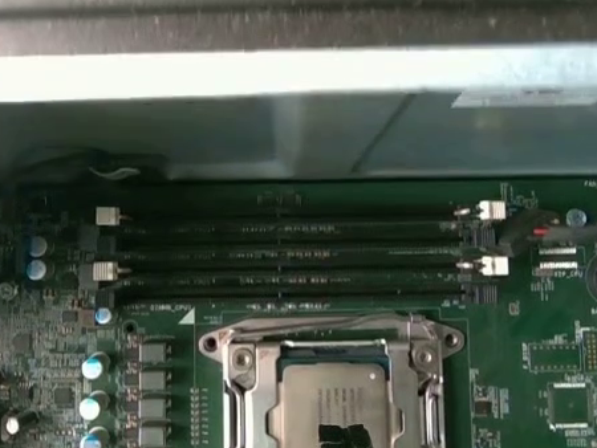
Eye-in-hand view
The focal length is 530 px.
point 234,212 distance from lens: 20.9 cm
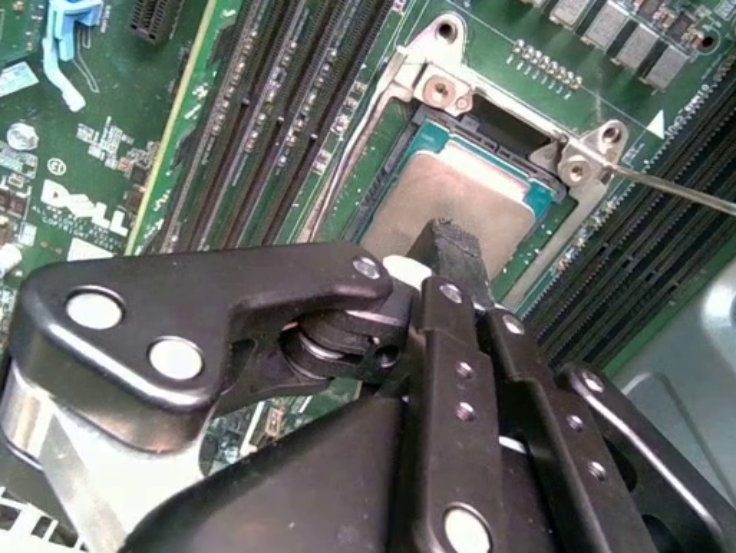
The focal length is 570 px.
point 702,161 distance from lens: 16.3 cm
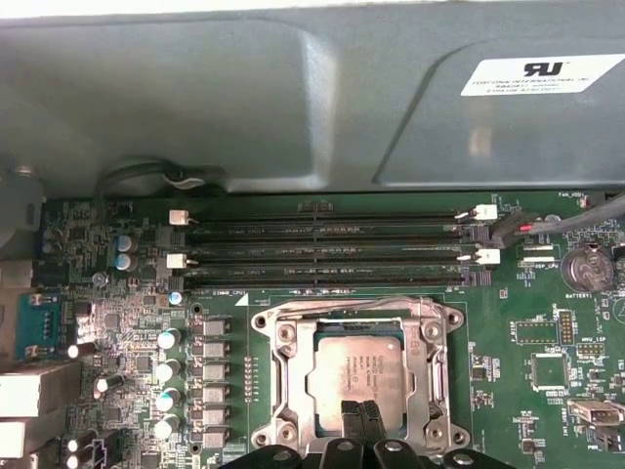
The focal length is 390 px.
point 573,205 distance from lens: 19.4 cm
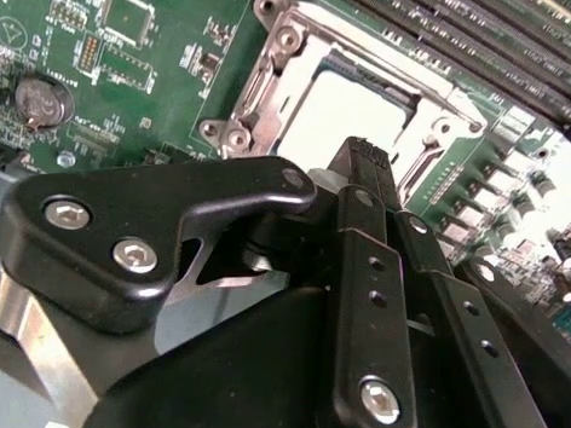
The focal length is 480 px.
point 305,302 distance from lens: 8.6 cm
